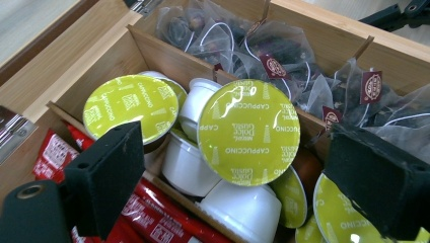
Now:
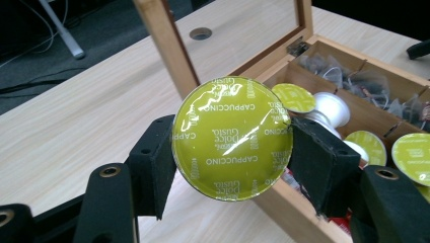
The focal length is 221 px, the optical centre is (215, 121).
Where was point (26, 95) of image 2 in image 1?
out of view
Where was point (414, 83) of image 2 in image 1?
[349, 35]
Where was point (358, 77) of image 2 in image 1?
[260, 35]
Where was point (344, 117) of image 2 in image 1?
hidden
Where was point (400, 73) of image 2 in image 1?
[325, 18]
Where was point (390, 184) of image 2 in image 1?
on the gripper
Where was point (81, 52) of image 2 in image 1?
out of view
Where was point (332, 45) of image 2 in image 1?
out of view
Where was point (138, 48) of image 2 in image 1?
out of view
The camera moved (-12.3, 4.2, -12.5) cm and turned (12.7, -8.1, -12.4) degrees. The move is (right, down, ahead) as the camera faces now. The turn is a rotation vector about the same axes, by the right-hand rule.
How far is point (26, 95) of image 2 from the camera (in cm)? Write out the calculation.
In image 1: out of view, so can't triangulate
Depth by eye ≈ 141.0 cm
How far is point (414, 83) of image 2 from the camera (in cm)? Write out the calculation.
In image 1: (349, 35)
Lens distortion: small
Corrected for the turn = (349, 35) rotated by (-12.7, 8.1, 12.4) degrees = (400, 117)
Disparity in y = 117 − 83 = 34 px
Pixels from centre = 117 − 121 = -4 px
Depth = (focal length × move down − pixels from centre × move ahead) ÷ disparity = (221 × 4.2 − (-4) × (-12.5)) ÷ 34 = (928.2 − 50) ÷ 34 = 878.2 ÷ 34 = 25.8 cm
